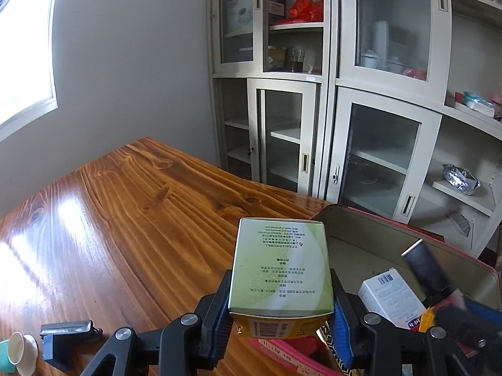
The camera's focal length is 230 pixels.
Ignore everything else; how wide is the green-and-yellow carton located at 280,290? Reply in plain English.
Just about 42 mm.

